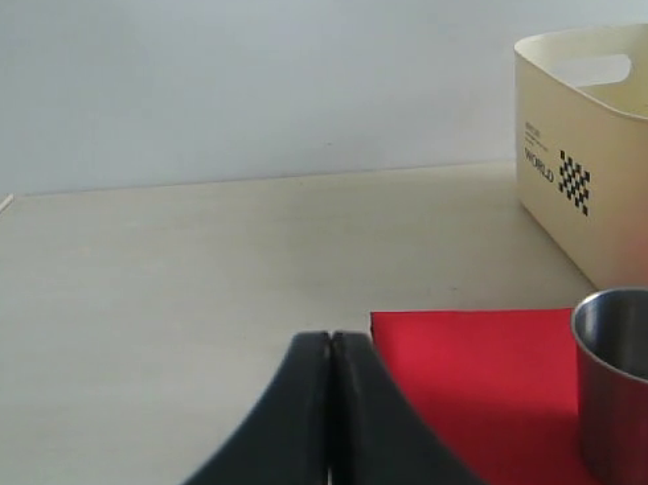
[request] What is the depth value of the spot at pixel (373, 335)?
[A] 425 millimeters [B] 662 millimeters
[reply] A
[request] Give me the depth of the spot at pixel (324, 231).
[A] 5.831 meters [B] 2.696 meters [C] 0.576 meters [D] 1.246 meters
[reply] C
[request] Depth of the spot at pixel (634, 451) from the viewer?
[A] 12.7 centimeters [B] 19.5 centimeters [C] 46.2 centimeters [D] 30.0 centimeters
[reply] D
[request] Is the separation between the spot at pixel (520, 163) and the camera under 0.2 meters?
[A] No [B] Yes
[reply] A
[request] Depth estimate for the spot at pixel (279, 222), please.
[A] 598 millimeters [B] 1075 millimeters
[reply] A
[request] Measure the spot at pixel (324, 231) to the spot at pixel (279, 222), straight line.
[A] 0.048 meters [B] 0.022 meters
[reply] A
